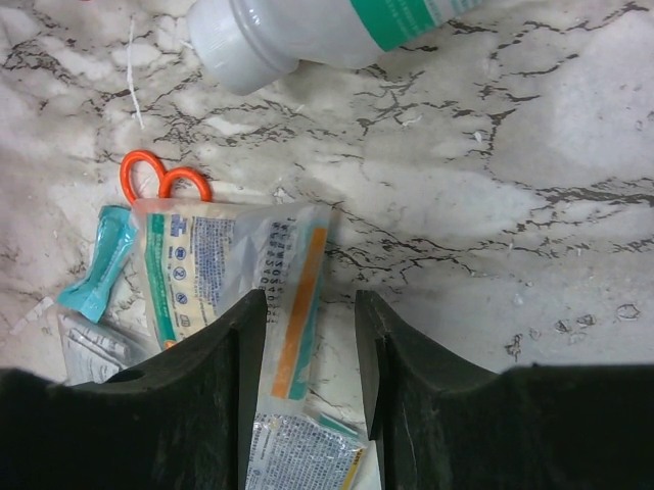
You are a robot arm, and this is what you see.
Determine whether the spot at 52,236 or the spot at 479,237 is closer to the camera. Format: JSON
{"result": "spot at 479,237"}
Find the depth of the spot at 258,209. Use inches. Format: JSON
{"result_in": 5.9}
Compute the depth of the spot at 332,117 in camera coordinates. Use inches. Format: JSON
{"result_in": 5.5}
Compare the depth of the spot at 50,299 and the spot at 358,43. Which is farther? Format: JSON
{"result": "spot at 50,299"}
